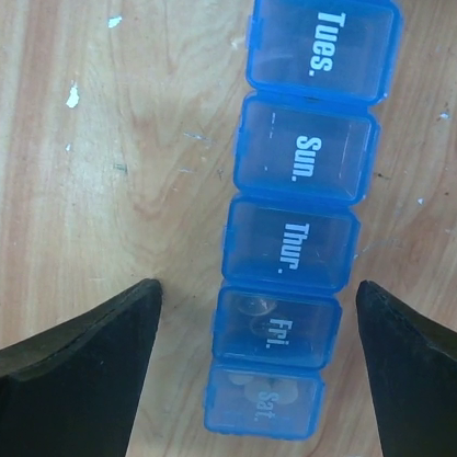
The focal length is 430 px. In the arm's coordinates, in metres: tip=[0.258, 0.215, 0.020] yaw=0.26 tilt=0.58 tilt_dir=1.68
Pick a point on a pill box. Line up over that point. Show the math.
Pill box: pixel (269, 402)
Spot straight below the gripper: (257, 292)
Offset right in the image ≈ 0.003 m
Offset up in the image ≈ -0.032 m
Image right, in the arm's axes = (cos(yaw), sin(yaw)) = (cos(0.26), sin(0.26)) = (0.966, 0.257)
Image up, in the arm's axes = (-sin(yaw), cos(yaw)) = (-0.257, 0.966)
Move = offset right × image right + offset up × image up = 0.003 × (0.966, 0.257) + (-0.032) × (-0.257, 0.966) = (0.011, -0.030) m
New position = tip + move = (0.258, 0.215) + (0.011, -0.030) = (0.269, 0.185) m
Length of the move = √(0.011² + (-0.030)²) = 0.032 m
Lined up before moving (within 0.02 m)? 0.032 ≥ 0.02, so no
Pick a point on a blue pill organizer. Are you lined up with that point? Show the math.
Blue pill organizer: pixel (321, 36)
Spot straight below the gripper: (257, 292)
Offset right in the image ≈ 0.016 m
Offset up in the image ≈ 0.080 m
Image right, in the arm's axes = (cos(yaw), sin(yaw)) = (cos(0.26), sin(0.26)) = (0.966, 0.257)
Image up, in the arm's axes = (-sin(yaw), cos(yaw)) = (-0.257, 0.966)
Move = offset right × image right + offset up × image up = 0.016 × (0.966, 0.257) + 0.080 × (-0.257, 0.966) = (-0.005, 0.081) m
New position = tip + move = (0.258, 0.215) + (-0.005, 0.081) = (0.253, 0.296) m
Length of the move = √((-0.005)² + 0.081²) = 0.081 m
Lined up (within 0.02 m)? 0.081 ≥ 0.02, so no
